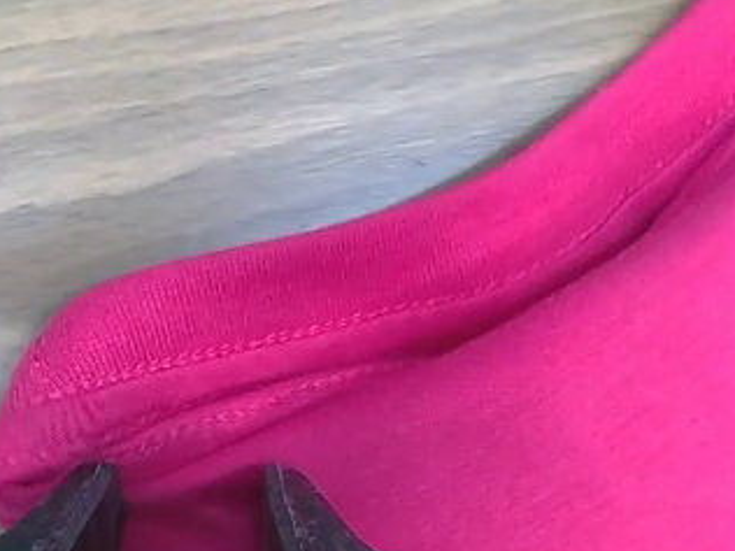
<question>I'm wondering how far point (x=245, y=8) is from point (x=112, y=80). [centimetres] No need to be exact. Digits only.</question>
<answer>3</answer>
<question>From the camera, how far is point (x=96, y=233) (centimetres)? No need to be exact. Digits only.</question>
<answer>15</answer>
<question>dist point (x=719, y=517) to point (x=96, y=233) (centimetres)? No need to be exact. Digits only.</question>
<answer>12</answer>
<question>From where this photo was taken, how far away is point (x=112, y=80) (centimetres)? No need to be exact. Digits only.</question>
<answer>15</answer>
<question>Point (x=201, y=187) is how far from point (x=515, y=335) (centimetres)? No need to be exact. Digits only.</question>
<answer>6</answer>
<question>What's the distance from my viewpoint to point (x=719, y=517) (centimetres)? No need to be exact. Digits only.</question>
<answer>17</answer>
